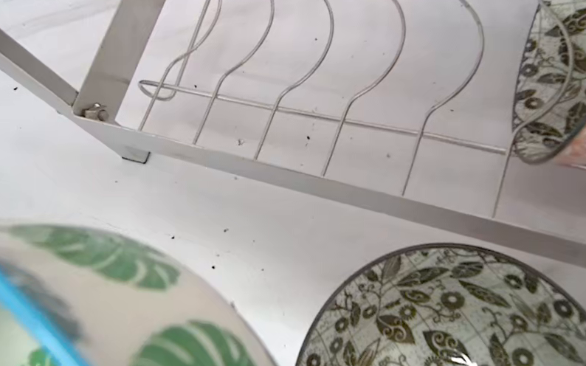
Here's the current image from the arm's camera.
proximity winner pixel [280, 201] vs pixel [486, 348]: pixel [486, 348]
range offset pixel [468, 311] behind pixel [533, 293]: 33 millimetres
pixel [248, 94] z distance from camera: 314 millimetres
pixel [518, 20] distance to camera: 271 millimetres
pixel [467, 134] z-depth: 261 millimetres
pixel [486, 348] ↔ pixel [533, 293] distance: 44 millimetres
